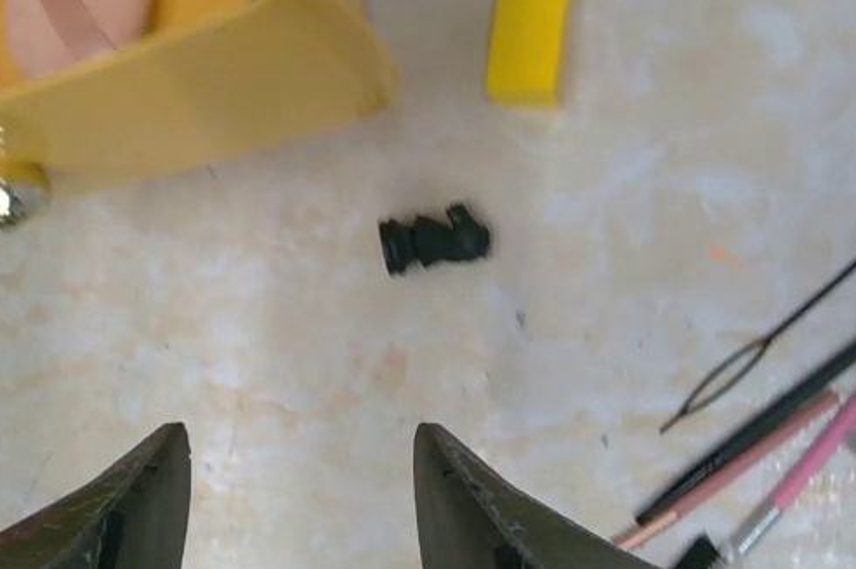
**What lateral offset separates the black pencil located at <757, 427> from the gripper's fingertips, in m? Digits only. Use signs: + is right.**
0.158

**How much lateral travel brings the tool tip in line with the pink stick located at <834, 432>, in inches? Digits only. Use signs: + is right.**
7.1

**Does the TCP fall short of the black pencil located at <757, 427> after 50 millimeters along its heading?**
yes

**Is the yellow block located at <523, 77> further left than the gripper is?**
no

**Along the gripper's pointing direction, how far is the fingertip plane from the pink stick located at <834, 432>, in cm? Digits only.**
5.7

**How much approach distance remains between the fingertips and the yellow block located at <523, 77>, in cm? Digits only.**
16.7

